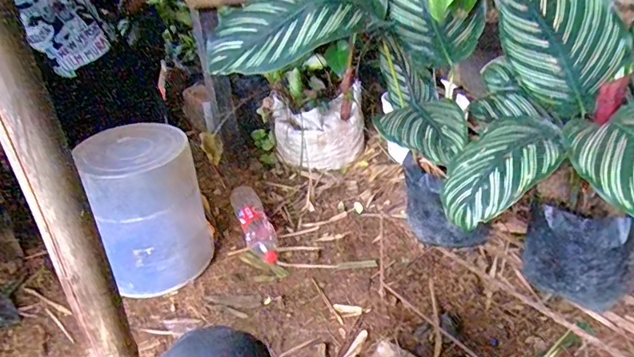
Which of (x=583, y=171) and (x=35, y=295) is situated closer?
(x=583, y=171)

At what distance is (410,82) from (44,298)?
1.047m

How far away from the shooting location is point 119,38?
1.501 meters

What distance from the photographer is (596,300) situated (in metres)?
0.649

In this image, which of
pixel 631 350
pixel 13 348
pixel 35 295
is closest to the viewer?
pixel 631 350

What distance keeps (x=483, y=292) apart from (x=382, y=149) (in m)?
0.713

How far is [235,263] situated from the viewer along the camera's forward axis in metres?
1.220

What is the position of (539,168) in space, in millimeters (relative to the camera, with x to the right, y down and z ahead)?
(247, -11, 497)

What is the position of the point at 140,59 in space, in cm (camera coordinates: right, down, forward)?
(-66.8, -45.0, 169.5)

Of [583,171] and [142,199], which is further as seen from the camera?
[142,199]

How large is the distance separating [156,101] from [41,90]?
0.426 meters

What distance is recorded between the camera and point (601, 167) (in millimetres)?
462

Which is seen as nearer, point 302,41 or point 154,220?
point 302,41

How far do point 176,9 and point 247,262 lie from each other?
135.6 cm

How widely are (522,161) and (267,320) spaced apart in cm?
72.9

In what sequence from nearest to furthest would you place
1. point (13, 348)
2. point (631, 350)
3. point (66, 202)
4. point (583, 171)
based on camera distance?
point (583, 171), point (66, 202), point (631, 350), point (13, 348)

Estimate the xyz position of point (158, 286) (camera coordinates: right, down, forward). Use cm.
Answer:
(-40.8, 27.9, 115.1)

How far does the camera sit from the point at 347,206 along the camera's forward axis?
1.388m

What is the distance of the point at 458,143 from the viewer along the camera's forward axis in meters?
0.616

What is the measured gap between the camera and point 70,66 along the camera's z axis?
4.664 ft

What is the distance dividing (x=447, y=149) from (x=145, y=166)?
27.38 inches

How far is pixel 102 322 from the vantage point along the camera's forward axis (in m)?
0.649

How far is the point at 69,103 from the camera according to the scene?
5.876 ft
